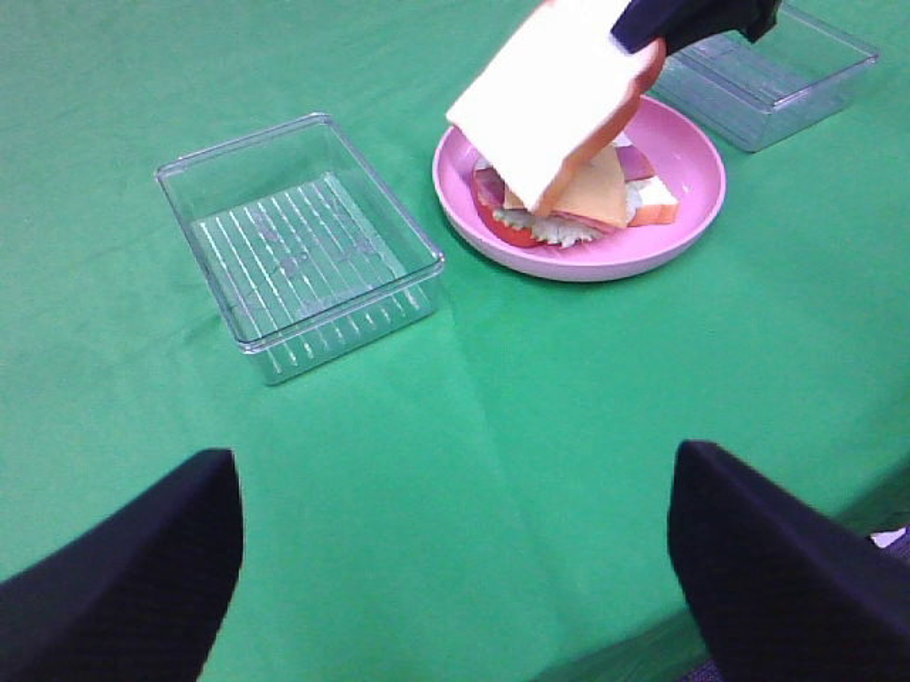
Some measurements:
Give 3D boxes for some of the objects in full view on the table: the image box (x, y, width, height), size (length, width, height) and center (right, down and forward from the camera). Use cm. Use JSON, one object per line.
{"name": "clear plastic basket", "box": [156, 114, 288, 270], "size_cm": [18.9, 13.4, 4.8], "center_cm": [-10.6, -7.0, 47.8]}

